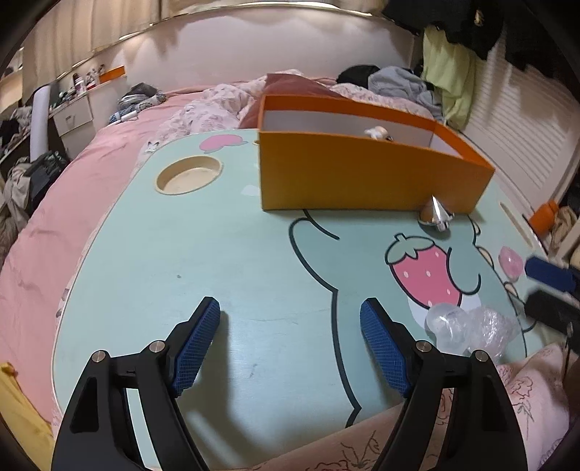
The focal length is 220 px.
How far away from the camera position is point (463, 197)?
0.180 m

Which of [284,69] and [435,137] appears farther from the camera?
[284,69]

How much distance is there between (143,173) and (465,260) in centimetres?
36.4

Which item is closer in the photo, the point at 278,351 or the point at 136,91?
the point at 278,351

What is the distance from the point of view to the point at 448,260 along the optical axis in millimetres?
155

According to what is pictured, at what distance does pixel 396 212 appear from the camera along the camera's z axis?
0.189 m

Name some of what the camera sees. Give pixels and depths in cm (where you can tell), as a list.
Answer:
- shiny silver clip (437, 215): 16.7 cm
- orange box (363, 177): 16.1 cm
- clear plastic wrap (468, 328)
- floral quilt (218, 104): 59.4 cm
- headboard (362, 45)
- mint lap table (218, 260): 14.9 cm

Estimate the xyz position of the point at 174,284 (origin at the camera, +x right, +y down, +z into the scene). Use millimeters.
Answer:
(-77, 27, 135)

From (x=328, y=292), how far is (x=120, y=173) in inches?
28.77

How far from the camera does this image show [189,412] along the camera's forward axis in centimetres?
8.4

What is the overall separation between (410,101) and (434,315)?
1.107 meters

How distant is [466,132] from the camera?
27.37 inches

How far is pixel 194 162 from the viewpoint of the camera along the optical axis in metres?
0.244

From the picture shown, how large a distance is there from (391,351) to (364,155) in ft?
0.421

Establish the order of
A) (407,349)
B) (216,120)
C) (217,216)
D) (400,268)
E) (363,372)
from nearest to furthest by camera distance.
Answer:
1. (407,349)
2. (363,372)
3. (400,268)
4. (217,216)
5. (216,120)

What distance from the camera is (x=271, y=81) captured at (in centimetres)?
39.1

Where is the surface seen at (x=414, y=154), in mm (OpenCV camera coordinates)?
(96, -69, 142)

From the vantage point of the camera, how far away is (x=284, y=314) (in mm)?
126
